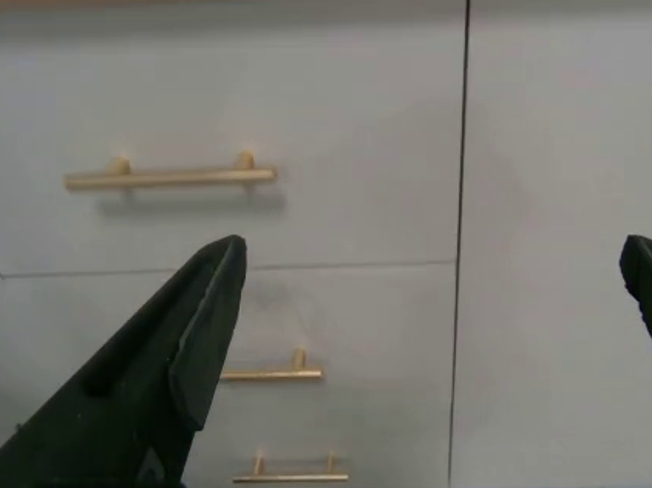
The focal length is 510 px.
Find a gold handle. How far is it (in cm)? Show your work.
Location: (118, 178)
Edge pixels: (65, 176), (267, 166)
Apparent span = √((267 − 65)² + (176 − 166)²) = 202 px
Physical span ≈ 12.9 cm
Distance from the camera = focal length × physical span ÷ apparent span = 510 × 12.9 ÷ 202 = 32.6 cm
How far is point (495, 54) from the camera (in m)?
0.287
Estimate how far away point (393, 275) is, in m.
0.414
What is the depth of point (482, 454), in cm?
64.9
